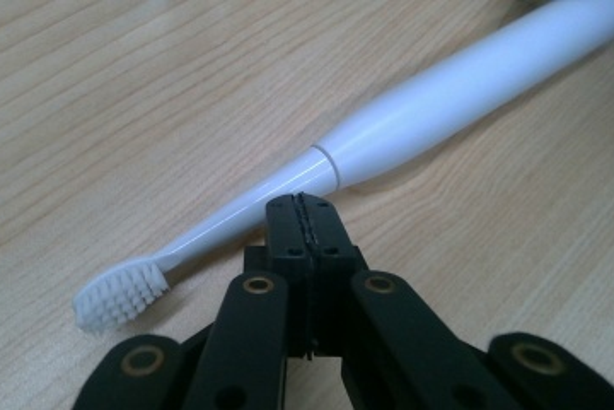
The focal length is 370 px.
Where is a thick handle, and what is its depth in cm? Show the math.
Position in the image: (461, 89)
Edge pixels: (456, 54), (489, 112)
Apparent size = sqrt((489 - 456)^2 + (112 - 54)^2) = 67 px
Real size: about 2.3 cm
Depth = focal length * real size / apparent size = 370 * 2.3 / 67 = 12.7 cm
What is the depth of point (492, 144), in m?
0.139
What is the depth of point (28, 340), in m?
0.102
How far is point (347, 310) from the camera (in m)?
0.074
